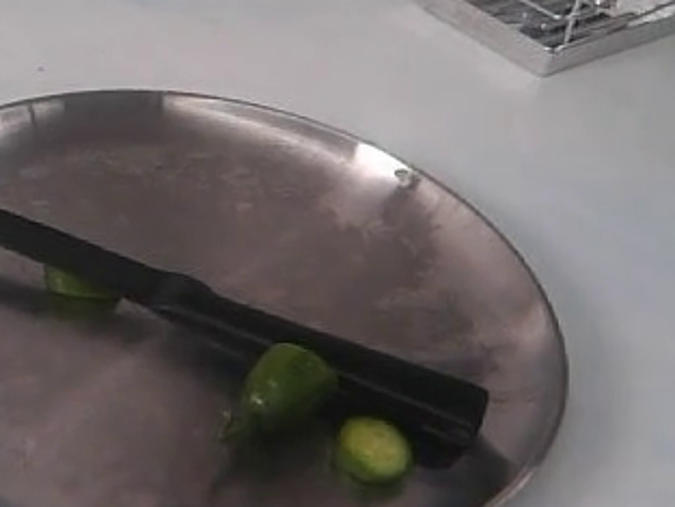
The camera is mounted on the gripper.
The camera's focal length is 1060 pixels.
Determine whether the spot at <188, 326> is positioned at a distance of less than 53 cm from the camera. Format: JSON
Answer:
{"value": true}
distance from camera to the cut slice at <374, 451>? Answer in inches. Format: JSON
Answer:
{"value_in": 12.9}
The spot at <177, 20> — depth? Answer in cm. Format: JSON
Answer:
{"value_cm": 58.3}
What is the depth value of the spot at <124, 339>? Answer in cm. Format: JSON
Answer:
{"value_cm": 35.3}
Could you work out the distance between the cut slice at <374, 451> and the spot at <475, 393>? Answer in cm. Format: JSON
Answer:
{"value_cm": 4.4}
